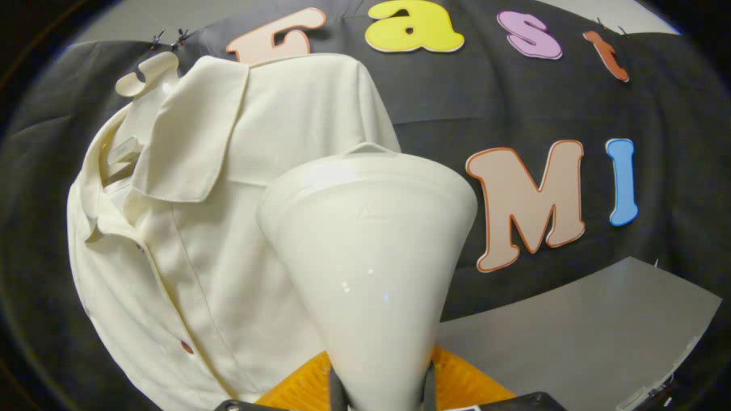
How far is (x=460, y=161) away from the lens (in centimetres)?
50.3

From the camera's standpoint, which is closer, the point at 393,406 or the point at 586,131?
the point at 393,406

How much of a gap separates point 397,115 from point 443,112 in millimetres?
96

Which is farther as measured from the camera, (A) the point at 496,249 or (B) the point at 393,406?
(A) the point at 496,249

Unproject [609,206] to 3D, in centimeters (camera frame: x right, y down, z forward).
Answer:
(67.9, -2.6, 48.6)

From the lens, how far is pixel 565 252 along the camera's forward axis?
19.89 inches

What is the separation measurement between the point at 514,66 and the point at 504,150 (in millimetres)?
263

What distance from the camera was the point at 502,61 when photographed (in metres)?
0.458

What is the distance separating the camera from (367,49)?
18.91 inches

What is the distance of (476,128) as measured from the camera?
0.492 meters

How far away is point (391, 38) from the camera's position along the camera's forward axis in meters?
0.476

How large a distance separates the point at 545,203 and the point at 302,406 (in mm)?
618

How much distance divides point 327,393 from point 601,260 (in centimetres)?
82.5

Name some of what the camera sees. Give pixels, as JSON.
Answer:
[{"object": "steamer", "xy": [368, 259]}]

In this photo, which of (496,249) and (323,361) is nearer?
(323,361)

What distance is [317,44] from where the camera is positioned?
495 millimetres

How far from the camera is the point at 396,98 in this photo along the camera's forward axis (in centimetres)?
49.6

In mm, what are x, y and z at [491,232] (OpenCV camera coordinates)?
(267, 62, 504)
